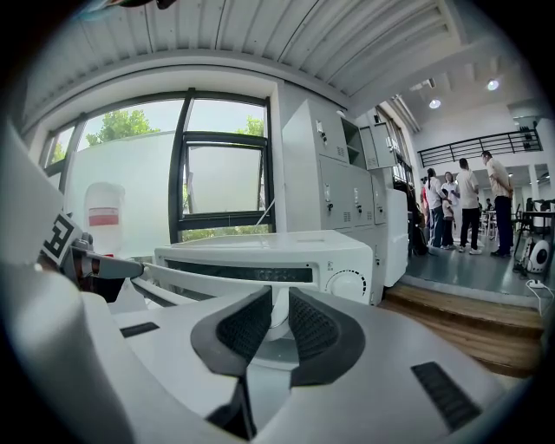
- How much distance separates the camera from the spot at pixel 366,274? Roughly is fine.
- roughly 6 inches
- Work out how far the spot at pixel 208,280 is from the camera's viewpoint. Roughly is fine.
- roughly 5 inches
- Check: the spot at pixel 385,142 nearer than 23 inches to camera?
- no
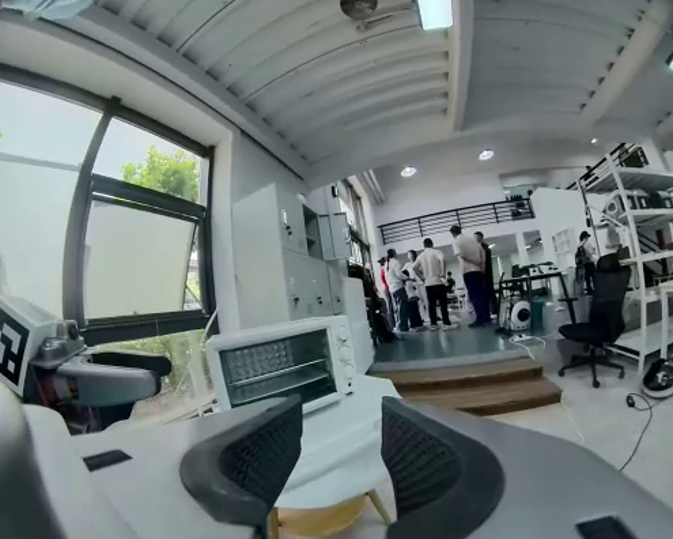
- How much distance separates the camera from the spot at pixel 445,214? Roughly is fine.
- roughly 219 inches
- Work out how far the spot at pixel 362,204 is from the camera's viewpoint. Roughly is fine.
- roughly 248 inches
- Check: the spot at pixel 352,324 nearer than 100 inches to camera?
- yes
